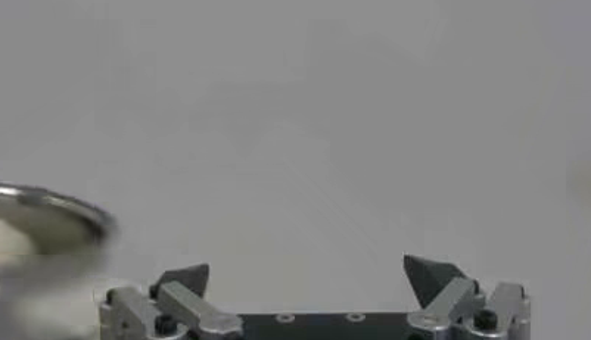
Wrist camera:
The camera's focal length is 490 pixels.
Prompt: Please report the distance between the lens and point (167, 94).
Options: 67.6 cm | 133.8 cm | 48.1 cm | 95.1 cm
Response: 67.6 cm

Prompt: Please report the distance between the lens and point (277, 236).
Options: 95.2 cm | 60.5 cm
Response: 60.5 cm

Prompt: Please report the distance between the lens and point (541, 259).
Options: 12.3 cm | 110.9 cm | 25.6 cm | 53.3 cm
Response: 53.3 cm

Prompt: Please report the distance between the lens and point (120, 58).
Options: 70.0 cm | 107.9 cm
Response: 70.0 cm

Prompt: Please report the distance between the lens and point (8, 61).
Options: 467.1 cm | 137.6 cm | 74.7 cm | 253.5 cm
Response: 74.7 cm

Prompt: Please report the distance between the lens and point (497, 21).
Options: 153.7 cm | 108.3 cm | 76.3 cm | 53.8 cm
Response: 53.8 cm

